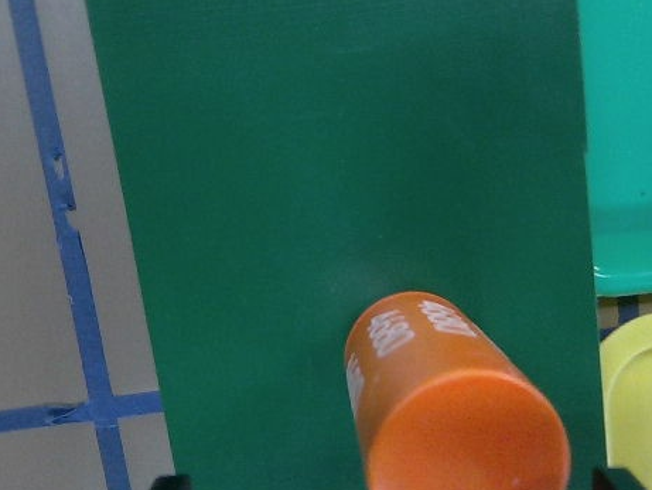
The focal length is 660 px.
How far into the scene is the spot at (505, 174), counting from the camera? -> Around 209 millimetres
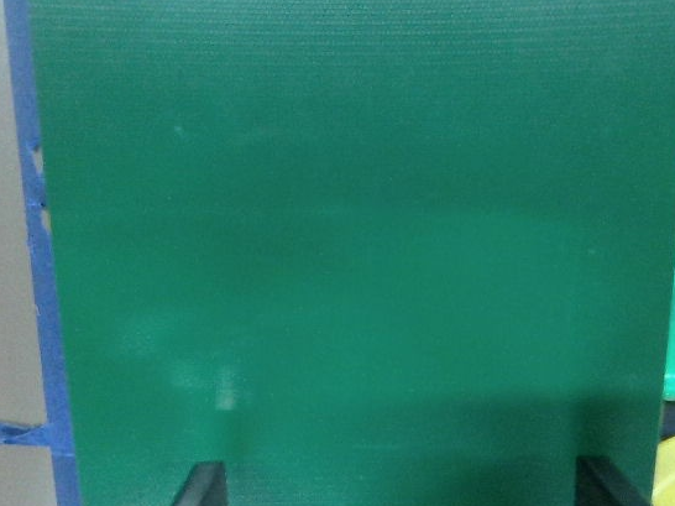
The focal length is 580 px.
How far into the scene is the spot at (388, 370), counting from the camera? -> Around 142 millimetres
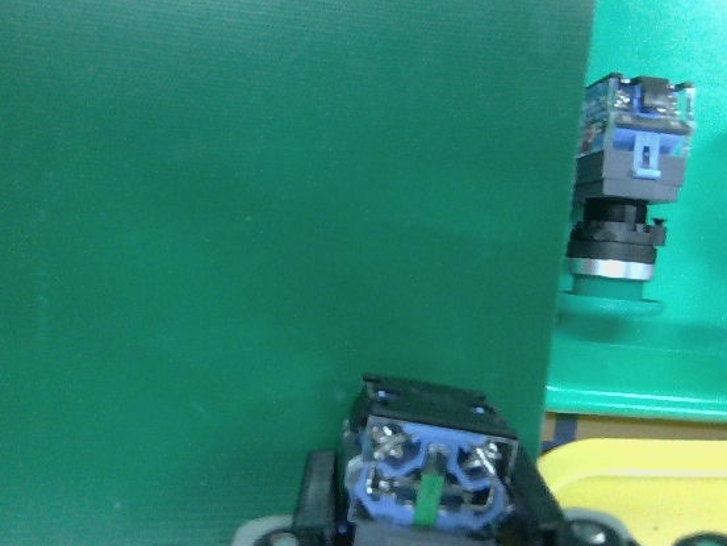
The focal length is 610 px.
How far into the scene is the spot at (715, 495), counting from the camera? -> Around 264 millimetres
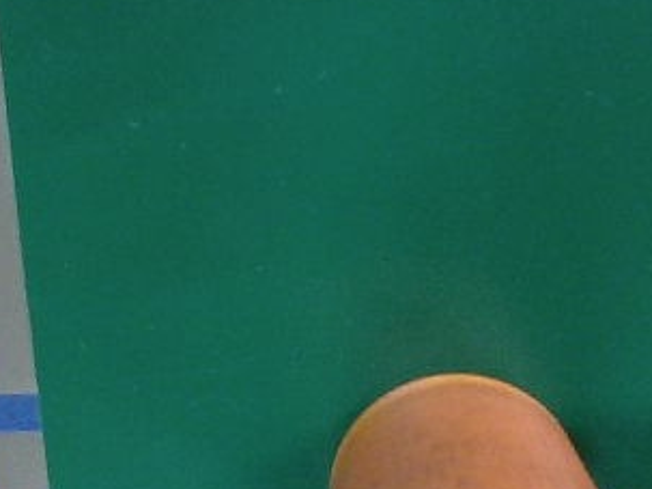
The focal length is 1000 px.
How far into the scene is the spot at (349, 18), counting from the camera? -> Around 159 millimetres
